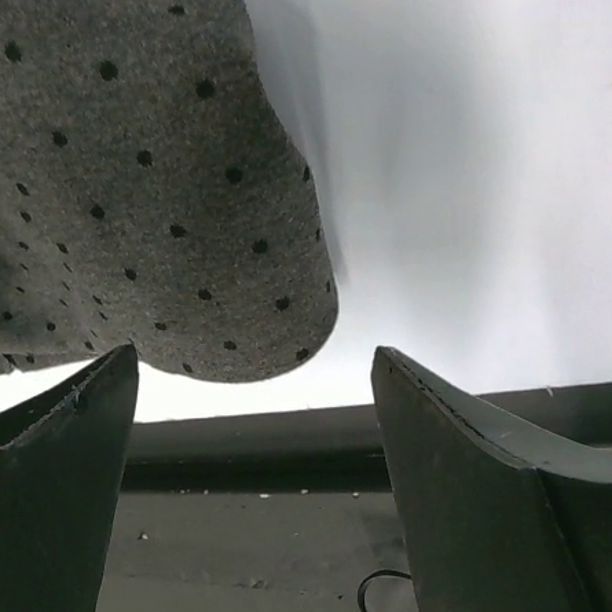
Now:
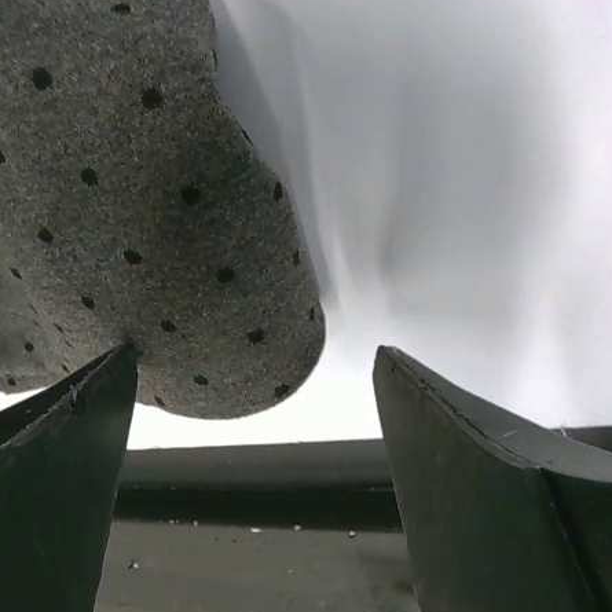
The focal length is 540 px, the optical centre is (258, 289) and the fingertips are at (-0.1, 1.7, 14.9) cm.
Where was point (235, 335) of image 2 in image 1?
[264, 302]
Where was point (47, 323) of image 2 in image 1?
[83, 298]
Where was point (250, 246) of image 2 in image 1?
[282, 222]
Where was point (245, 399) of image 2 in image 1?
[269, 362]
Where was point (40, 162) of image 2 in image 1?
[100, 145]
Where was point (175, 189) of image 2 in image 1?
[220, 169]
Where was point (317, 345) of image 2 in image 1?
[332, 315]
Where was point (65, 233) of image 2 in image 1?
[116, 209]
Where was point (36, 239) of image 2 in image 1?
[88, 216]
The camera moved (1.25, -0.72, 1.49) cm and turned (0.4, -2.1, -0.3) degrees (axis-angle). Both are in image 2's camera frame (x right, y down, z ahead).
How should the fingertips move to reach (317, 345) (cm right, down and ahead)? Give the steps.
Match in image 1: (332, 315)
Lens distortion: small
Corrected for the turn = (332, 315) rotated by (-0.4, 2.1, 0.3) degrees = (352, 319)
Disparity in x = 352 - 317 = 35 px
Pixels from centre = 352 - 258 = 94 px
Depth = (focal length × move right - pixels from centre × move ahead) / disparity = (540 × 1.25 - 94 × 1.49) / 35 = (675 - 140.06) / 35 = 534.94 / 35 = 15.3 cm
Right of the camera = (x - centre x) × depth / focal length = (317 - 258) × 15.3 / 540 = 1.7 cm
Down from the camera = (y - centre y) × depth / focal length = (345 - 289) × 15.3 / 540 = 1.6 cm
From the fingertips = (right, down, depth) - fingertips = (1.7, 1.6, 15.3) - (-0.1, 1.7, 14.9) = (1.8, -0.1, 0.4) cm
Would closing now pinch that exact spot? yes
